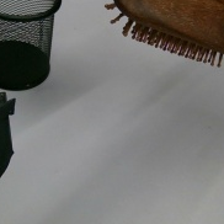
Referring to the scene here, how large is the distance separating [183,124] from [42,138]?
17.3 centimetres

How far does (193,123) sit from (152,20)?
18.1 centimetres

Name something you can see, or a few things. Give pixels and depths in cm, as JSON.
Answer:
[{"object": "brush", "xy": [180, 10], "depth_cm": 20.4}, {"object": "cup", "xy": [11, 26], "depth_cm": 23.6}]

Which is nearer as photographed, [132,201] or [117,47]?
[132,201]

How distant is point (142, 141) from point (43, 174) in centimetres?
11.4

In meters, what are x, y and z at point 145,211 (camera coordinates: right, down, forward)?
(0.032, 0.093, 0.254)

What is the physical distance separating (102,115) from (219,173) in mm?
148

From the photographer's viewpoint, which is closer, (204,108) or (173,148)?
(173,148)

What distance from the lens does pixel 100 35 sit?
1.338ft

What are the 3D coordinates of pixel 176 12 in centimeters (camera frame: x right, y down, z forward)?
(4.9, -7.6, 20.3)

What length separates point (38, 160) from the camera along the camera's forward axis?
257mm

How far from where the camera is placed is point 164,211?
25.9 cm

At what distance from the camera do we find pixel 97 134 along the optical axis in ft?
0.964

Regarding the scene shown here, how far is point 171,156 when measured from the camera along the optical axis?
30.1cm

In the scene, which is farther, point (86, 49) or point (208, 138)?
point (86, 49)

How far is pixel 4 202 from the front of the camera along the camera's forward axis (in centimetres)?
22.6

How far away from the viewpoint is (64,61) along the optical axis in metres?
0.353

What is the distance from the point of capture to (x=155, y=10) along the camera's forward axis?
7.82 inches
